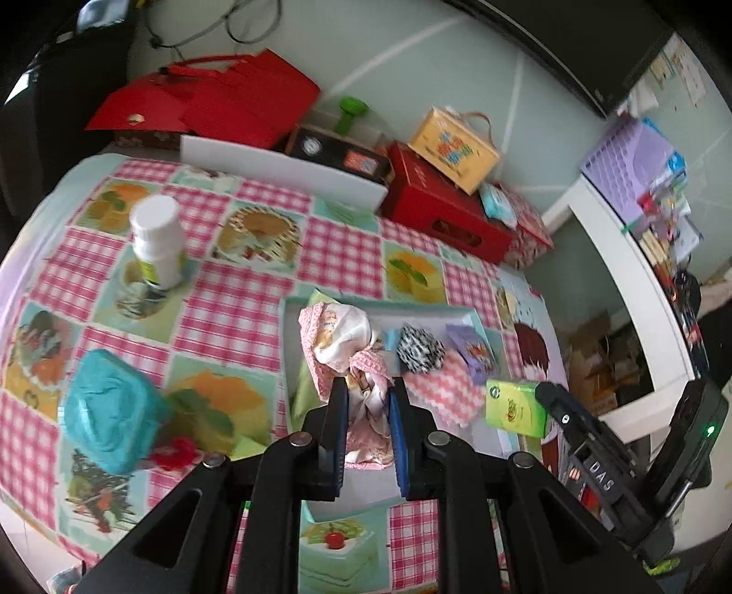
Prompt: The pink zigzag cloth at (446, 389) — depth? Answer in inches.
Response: 13 inches

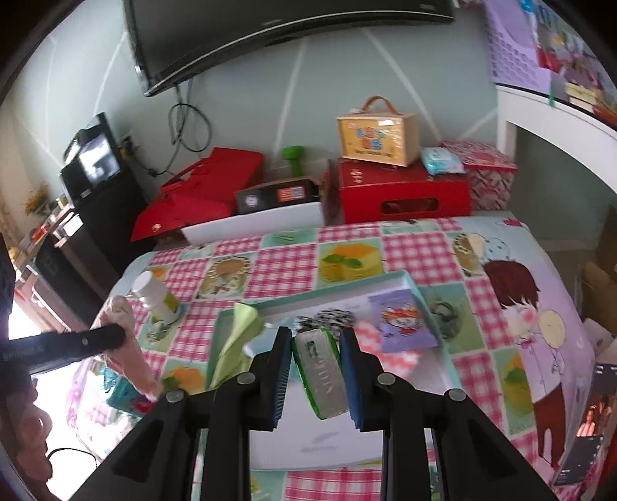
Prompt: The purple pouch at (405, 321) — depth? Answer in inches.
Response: 10 inches

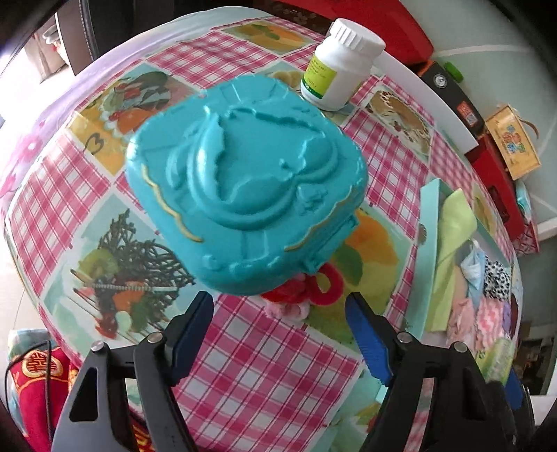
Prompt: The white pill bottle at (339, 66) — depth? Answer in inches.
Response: 5 inches

